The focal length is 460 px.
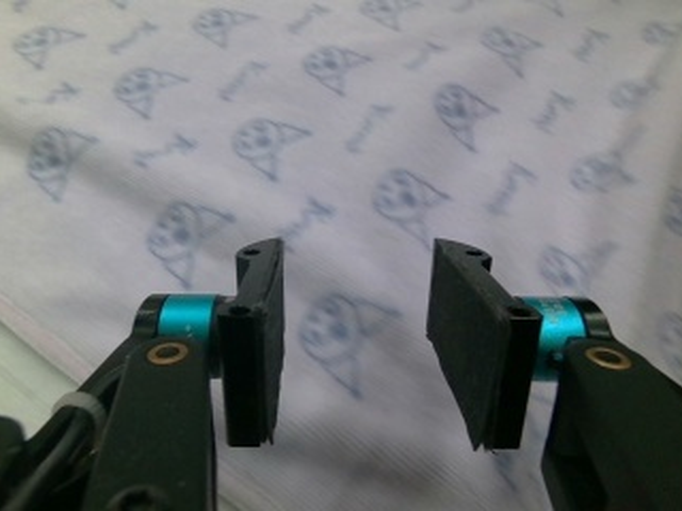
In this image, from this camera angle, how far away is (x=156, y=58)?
0.201 metres

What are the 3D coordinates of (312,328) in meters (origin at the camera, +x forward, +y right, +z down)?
(0.138, -0.009, 0.022)

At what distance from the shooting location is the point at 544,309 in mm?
82

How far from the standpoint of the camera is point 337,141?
180 millimetres

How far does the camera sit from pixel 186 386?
61 millimetres

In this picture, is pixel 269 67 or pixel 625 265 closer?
pixel 625 265

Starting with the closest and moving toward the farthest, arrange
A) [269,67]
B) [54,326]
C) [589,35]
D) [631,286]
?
[54,326], [631,286], [269,67], [589,35]

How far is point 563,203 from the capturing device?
6.70 inches

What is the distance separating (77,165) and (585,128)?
0.652 ft

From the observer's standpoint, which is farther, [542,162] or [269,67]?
[269,67]

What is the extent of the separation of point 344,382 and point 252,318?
2.56 inches

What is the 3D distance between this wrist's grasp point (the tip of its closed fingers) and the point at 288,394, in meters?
0.038

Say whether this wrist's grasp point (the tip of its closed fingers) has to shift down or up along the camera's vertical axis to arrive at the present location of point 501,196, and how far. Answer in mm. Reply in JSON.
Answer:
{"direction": "up", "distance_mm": 29}

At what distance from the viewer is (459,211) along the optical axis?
166 mm

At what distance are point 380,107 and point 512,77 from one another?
6.3cm

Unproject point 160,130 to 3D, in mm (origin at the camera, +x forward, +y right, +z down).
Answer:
(178, -71, -49)

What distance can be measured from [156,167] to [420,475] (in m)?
0.135

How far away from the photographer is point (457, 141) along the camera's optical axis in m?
0.184

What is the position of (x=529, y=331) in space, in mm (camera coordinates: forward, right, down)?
(72, 28, 11)

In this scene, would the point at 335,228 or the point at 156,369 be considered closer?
the point at 156,369

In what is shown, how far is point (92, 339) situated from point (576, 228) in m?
0.161

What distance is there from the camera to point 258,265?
3.59 inches

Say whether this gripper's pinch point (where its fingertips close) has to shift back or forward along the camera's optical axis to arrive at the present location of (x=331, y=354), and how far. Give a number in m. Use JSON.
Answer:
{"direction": "forward", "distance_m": 0.021}

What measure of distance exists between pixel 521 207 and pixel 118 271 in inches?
5.47

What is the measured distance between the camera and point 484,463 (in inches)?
4.79

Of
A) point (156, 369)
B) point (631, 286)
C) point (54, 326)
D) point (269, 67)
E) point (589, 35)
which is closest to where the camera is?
point (156, 369)

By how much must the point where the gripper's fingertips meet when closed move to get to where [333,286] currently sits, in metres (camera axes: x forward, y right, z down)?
(0.033, -0.005, 0.002)
